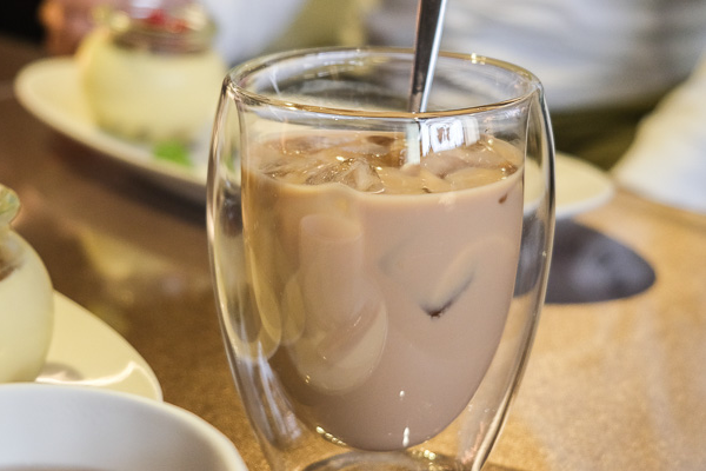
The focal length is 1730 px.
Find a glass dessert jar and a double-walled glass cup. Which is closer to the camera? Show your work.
Glass dessert jar: pixel (152, 72), depth: about 73.2 cm
Double-walled glass cup: pixel (377, 269), depth: about 44.6 cm
Comparison: 44.6 < 73.2
Closer: double-walled glass cup
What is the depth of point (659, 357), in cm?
54.6
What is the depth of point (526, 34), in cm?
96.1
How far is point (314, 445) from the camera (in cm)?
47.7
